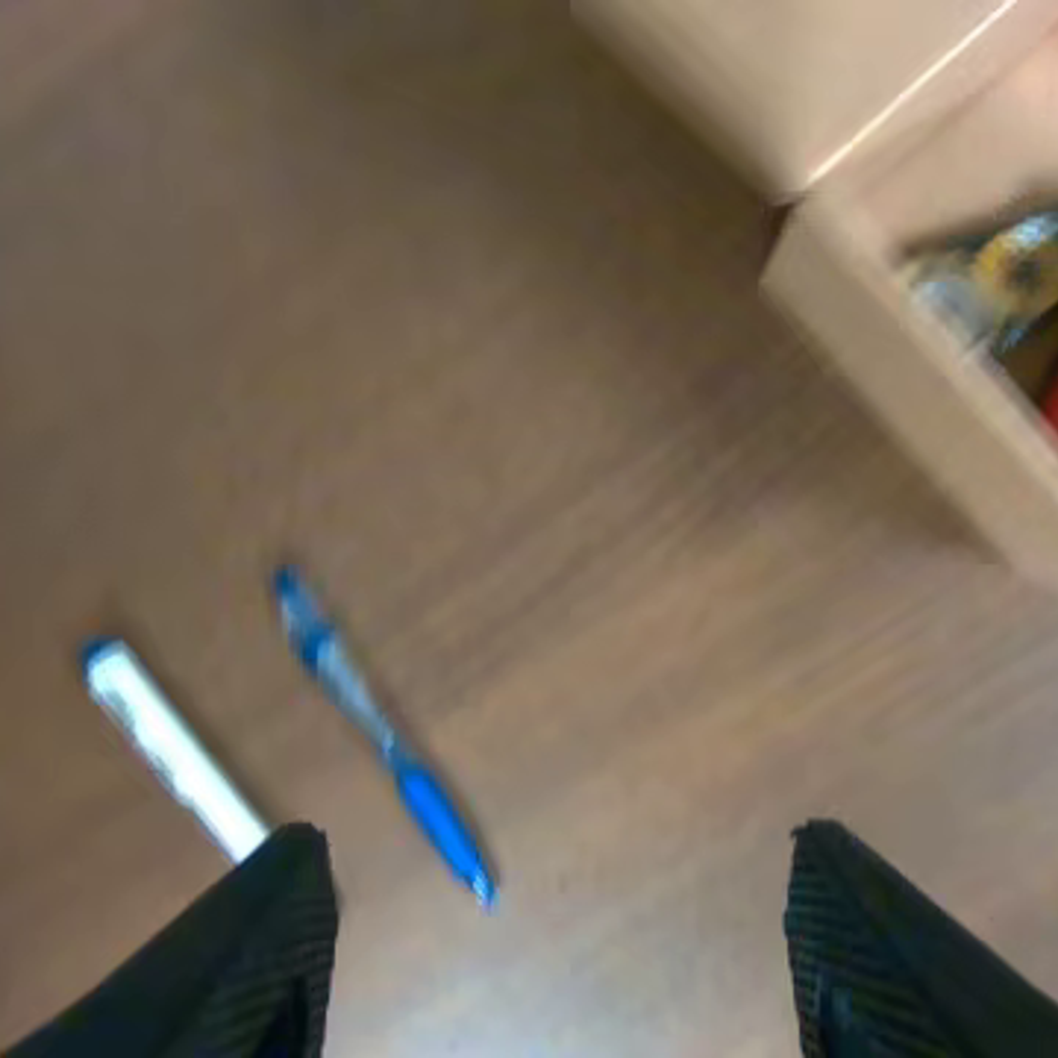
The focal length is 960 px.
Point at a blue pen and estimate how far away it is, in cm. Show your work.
Pixel: (307, 621)
Endpoints: (273, 576), (491, 904)
Size in pixels = √((491 − 273)² + (904 − 576)²) = 394 px
Actual size ≈ 14.3 cm
Depth = focal length × actual size ÷ size in pixels = 960 × 14.3 ÷ 394 = 34.8 cm
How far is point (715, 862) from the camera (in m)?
0.341
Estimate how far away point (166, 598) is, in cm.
35.7
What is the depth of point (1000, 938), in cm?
33.3
